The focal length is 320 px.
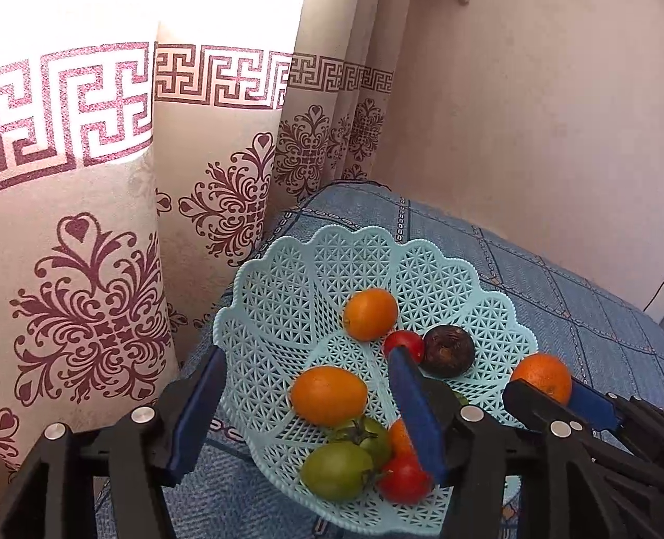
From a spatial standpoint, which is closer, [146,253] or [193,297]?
[146,253]

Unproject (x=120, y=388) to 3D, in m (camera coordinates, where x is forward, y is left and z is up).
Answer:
(0.170, 0.140, -0.080)

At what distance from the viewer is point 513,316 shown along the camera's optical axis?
218 mm

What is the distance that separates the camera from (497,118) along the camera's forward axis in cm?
86.1

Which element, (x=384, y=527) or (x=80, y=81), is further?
(x=384, y=527)

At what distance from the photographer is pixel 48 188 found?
0.087m

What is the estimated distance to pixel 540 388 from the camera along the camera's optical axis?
0.130m

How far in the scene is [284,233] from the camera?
1.049ft

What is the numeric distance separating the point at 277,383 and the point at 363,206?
0.276 metres

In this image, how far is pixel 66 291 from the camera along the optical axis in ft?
0.374

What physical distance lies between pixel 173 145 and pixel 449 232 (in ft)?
1.170

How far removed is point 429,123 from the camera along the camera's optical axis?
94.1cm

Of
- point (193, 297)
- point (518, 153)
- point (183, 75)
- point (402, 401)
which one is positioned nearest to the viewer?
point (402, 401)

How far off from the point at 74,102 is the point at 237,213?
0.199 meters

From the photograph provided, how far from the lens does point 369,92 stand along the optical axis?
1.999 ft

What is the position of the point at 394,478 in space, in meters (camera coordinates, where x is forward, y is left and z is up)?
(0.130, -0.032, -0.101)

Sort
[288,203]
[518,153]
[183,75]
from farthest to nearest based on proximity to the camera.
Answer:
[518,153] → [288,203] → [183,75]

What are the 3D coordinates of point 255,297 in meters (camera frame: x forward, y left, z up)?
(0.195, 0.047, -0.018)

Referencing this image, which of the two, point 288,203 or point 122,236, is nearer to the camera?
point 122,236

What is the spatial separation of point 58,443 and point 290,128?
428 millimetres

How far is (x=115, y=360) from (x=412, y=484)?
7.04 inches

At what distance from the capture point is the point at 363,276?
0.847 feet

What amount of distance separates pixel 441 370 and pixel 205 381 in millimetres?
177
